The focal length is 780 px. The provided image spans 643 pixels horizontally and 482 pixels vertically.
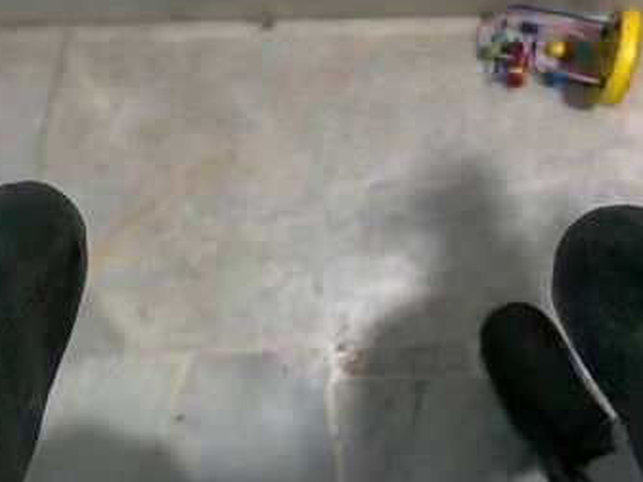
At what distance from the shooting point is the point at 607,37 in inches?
26.12

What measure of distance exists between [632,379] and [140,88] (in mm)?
627

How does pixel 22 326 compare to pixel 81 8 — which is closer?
pixel 22 326

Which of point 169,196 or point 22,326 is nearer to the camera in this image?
point 22,326

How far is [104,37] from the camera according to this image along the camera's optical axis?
0.667 meters

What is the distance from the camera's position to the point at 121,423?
0.642 metres

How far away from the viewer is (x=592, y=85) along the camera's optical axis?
2.246 ft

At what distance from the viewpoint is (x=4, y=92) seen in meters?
0.654

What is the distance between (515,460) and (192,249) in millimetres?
319

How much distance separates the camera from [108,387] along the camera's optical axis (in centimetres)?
64.3

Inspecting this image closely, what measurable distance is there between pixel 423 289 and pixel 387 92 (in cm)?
17.6

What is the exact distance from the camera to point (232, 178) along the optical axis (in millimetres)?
671

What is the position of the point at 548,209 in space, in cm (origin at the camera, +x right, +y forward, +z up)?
(19.9, 69.7, 2.9)

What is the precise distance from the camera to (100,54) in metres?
0.666

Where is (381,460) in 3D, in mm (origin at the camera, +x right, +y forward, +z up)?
(48, 660, -177)

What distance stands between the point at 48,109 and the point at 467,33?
381 mm

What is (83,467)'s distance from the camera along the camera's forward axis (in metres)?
0.636

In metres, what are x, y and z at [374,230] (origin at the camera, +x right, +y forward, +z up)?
(0.045, 0.679, 0.010)

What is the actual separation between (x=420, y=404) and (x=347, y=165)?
0.210 m

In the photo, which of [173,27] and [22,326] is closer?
[22,326]

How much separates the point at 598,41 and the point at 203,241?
386mm
